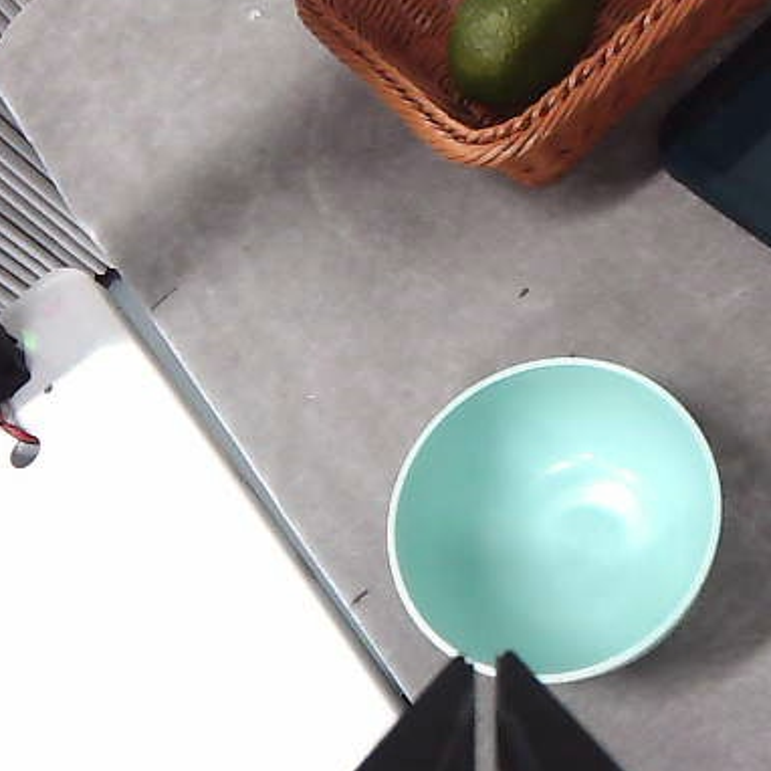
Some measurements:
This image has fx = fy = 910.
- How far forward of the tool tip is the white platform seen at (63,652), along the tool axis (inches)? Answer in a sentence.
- The forward offset of the white platform seen at (63,652) from the gripper's fingertips along the gripper's pointing direction is 10.6 in.
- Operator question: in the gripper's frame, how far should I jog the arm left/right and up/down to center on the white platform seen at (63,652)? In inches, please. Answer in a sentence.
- To center the white platform seen at (63,652) on the tool axis, the gripper moves 7.8 in left and 6.6 in down.
